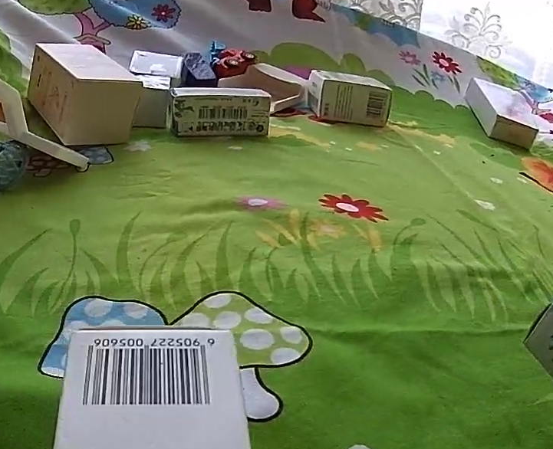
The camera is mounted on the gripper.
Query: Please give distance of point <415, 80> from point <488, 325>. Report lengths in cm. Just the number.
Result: 42.9
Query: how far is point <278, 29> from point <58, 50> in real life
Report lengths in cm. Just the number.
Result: 27.9
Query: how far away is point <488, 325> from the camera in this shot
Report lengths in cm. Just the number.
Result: 21.8
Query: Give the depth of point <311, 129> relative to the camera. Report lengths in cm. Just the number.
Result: 40.4
